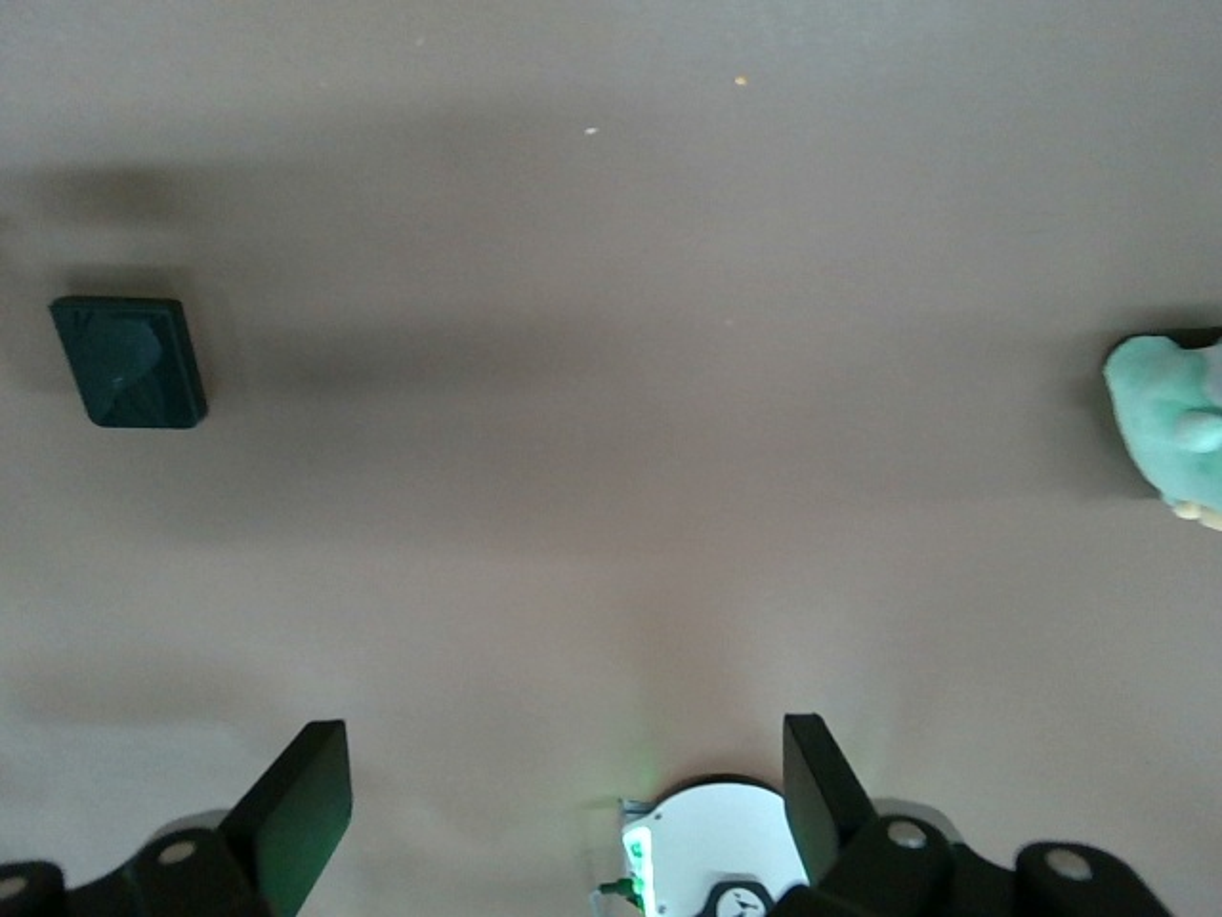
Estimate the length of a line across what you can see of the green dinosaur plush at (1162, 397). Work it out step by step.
Actual size ≈ 9.9 cm
Endpoints: (1162, 337), (1162, 495)
Size in the image = 495 − 337 = 158 px
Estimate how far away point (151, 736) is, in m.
0.652
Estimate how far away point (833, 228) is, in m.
0.427
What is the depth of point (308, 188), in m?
0.418
